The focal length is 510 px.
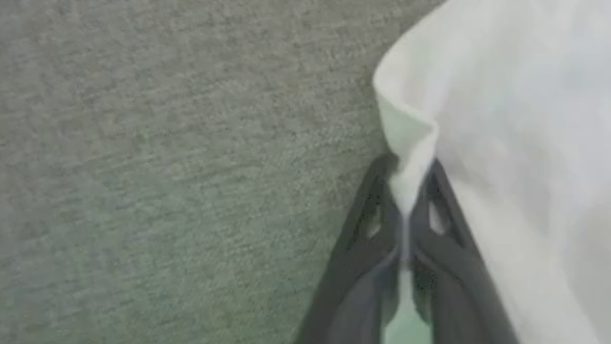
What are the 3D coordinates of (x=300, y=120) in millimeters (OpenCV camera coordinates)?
(-1, -9, 88)

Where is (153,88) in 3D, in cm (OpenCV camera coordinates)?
(-2.6, -1.5, 9.2)

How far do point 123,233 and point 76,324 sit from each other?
2.1 cm

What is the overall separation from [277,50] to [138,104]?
26 millimetres

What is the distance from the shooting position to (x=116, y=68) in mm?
93

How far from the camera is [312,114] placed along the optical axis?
0.288 feet

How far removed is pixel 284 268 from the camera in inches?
3.70

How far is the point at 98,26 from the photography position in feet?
0.30

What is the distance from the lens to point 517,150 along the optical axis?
93 mm

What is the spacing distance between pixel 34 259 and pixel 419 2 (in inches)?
3.32

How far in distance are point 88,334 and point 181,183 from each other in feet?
0.12

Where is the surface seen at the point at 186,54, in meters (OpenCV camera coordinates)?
(-0.020, -0.020, 0.090)

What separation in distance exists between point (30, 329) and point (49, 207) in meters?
0.03

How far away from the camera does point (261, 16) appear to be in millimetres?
86

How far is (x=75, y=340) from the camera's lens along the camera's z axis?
0.343ft

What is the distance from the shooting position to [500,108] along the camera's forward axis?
0.303ft

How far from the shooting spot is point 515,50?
3.56 inches

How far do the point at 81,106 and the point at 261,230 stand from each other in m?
0.04
